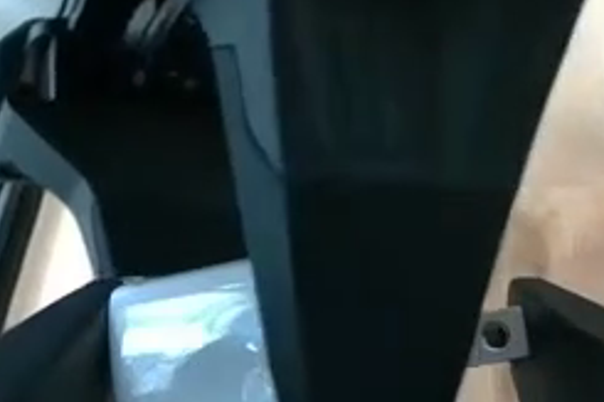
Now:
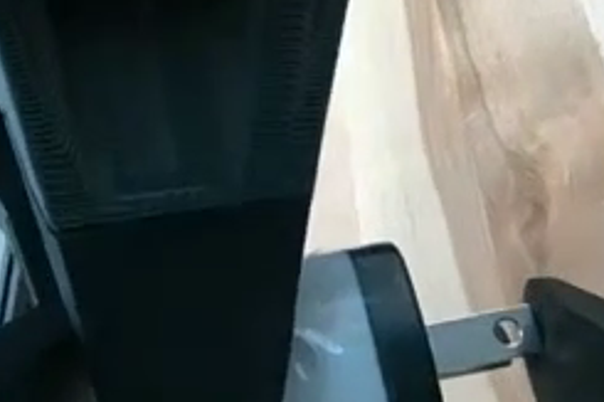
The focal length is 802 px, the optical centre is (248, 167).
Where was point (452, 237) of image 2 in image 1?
hidden
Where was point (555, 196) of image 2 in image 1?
[557, 261]
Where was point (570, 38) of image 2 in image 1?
[593, 114]
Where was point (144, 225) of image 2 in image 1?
moved
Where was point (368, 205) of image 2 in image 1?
hidden
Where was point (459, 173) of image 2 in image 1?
hidden
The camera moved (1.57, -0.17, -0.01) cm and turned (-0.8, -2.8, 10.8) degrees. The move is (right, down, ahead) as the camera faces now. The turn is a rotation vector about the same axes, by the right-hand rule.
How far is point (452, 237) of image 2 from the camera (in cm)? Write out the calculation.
Match in image 1: hidden, so can't triangulate
Depth ≈ 23.3 cm
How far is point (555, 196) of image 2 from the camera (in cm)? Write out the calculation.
Match in image 1: (557, 261)
Lens distortion: small
With the camera's turn undone = (557, 261) rotated by (0.8, 2.8, -10.8) degrees = (614, 187)
Parallax in x = 614 - 555 = 59 px
Pixels from centre = 614 - 248 = 366 px
Depth = (focal length × move right - pixels from centre × move ahead) / parallax = (802 × 1.57 - 366 × (-0.01)) / 59 = (1259.14 - (-3.66)) / 59 = 1262.8 / 59 = 21.4 cm
